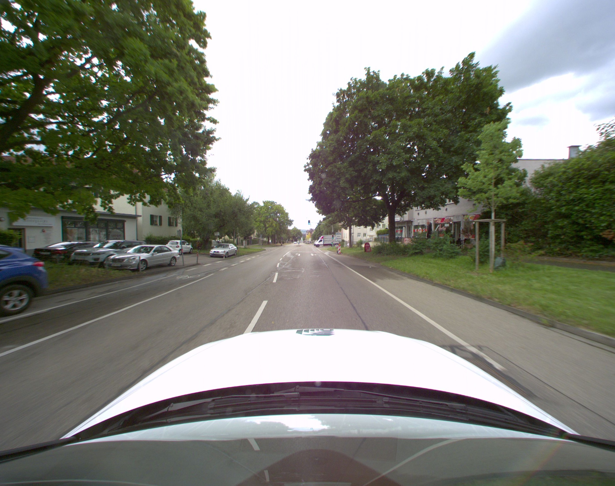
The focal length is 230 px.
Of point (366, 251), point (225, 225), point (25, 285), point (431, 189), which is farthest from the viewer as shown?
point (225, 225)

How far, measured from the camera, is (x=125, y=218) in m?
25.4

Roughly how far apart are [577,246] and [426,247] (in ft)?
20.8

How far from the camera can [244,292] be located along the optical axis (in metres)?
7.29

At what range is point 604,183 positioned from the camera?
843cm

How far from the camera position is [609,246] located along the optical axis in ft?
29.7

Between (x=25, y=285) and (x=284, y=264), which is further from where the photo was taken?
(x=284, y=264)

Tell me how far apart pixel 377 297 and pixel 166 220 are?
35.0 meters

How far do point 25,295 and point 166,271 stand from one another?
27.3ft

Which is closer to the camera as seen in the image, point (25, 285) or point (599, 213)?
point (25, 285)

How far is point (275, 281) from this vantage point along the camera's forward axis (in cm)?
949

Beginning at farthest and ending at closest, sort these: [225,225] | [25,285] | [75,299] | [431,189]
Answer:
[225,225] → [431,189] → [75,299] → [25,285]

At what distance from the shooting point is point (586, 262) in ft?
29.4

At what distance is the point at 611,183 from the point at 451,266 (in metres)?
5.94

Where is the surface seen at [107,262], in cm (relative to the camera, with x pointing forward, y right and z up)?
(1141, -1016, -101)

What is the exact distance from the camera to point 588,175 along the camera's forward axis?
8813 millimetres

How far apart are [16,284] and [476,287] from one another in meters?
11.6

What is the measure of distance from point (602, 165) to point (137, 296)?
16.7 meters

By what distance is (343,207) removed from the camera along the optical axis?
2587cm

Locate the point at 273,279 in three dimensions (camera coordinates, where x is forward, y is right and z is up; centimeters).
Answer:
(1015, -169, -163)

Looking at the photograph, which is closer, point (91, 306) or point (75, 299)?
point (91, 306)

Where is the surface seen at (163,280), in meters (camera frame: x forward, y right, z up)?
(10.32, -6.65, -1.72)

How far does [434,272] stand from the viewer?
935 cm
